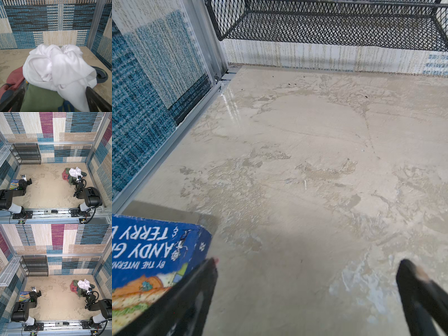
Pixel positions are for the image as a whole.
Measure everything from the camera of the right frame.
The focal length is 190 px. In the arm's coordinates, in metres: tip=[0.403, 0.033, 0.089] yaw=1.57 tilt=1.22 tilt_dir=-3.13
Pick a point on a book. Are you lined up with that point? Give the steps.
Book: at (120, 255)
Going straight down, the gripper lands at: (305, 300)
Error right in the picture: about -0.141 m
Error up in the picture: about 0.024 m
Picture right, in the arm's axes = (cos(yaw), sin(yaw)) = (cos(1.57), sin(1.57)) = (0.001, 1.000)
Picture up, in the arm's axes = (-sin(yaw), cos(yaw)) = (-1.000, 0.001)
Move = error right * picture right + error up * picture up = -0.141 * (0.001, 1.000) + 0.024 * (-1.000, 0.001) = (-0.024, -0.141) m
Target = tip + move = (0.403, 0.033) + (-0.024, -0.141) = (0.379, -0.108) m
Distance to move = sqrt((-0.024)^2 + (-0.141)^2) = 0.143 m
Lined up (within 0.02 m)? 0.143 >= 0.02, so no
